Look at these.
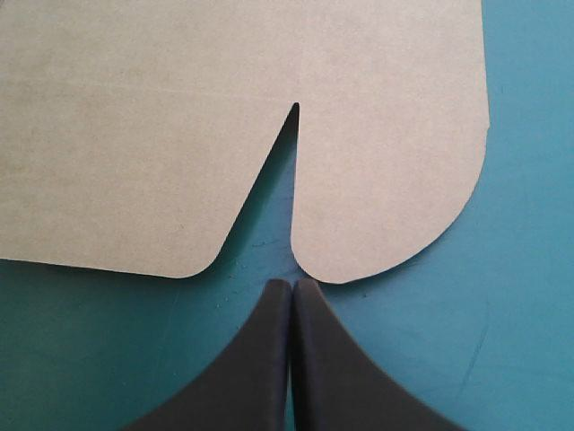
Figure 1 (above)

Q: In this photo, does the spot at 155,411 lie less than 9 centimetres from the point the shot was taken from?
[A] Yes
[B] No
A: [A] Yes
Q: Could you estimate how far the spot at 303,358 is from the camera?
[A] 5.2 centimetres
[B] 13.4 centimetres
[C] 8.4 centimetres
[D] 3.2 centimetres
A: [C] 8.4 centimetres
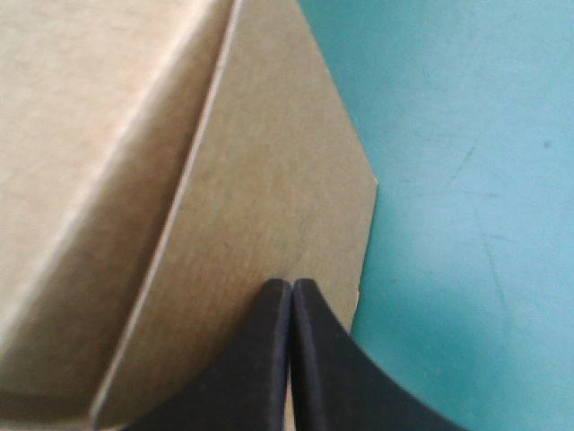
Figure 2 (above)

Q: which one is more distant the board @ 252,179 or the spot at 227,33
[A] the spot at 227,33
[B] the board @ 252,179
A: [B] the board @ 252,179
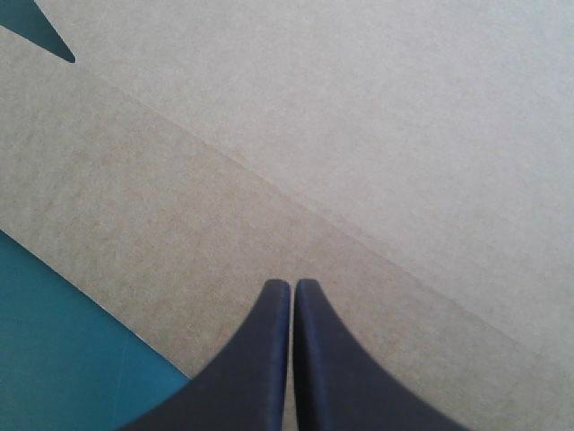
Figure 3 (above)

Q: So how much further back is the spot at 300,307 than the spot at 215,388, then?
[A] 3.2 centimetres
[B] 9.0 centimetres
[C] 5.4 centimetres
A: [A] 3.2 centimetres
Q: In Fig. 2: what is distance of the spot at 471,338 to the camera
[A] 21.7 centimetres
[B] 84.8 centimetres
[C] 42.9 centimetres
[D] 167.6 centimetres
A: [A] 21.7 centimetres
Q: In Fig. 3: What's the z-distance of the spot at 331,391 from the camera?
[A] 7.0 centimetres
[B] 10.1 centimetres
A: [A] 7.0 centimetres
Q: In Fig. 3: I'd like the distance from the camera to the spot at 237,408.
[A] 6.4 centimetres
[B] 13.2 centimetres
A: [A] 6.4 centimetres
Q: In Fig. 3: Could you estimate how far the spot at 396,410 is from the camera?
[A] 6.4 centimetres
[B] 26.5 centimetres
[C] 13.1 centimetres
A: [A] 6.4 centimetres
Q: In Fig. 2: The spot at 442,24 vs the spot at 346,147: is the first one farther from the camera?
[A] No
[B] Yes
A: [B] Yes
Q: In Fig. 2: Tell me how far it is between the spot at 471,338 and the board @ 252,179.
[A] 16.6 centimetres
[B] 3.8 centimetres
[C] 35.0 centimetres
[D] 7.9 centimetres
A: [A] 16.6 centimetres
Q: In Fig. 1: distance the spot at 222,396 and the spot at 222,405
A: 0.3 centimetres
